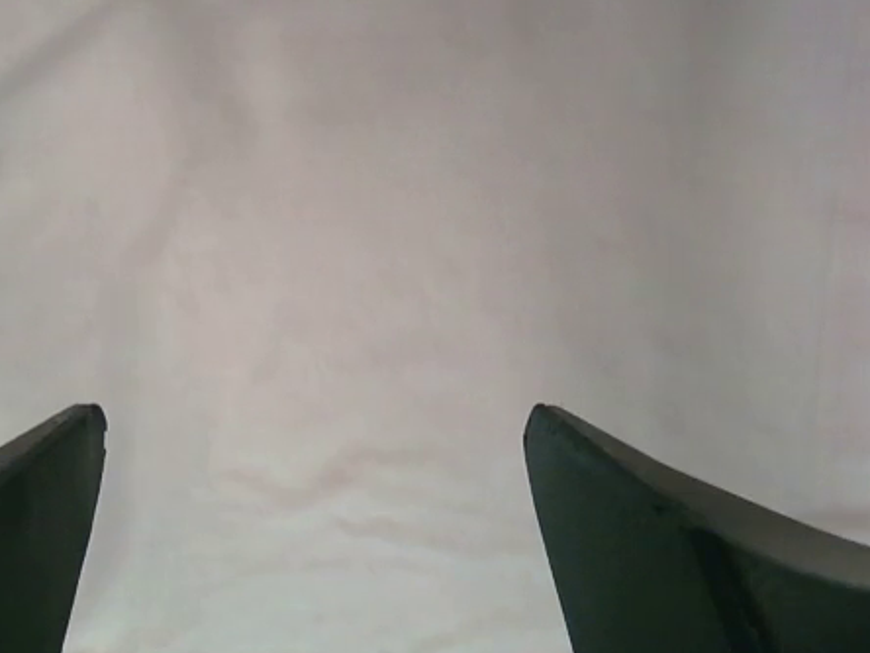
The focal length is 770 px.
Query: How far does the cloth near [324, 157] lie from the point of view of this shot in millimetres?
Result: Roughly 227 millimetres from the viewpoint.
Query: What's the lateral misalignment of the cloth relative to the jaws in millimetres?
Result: 3 millimetres to the right to line up with the cloth.
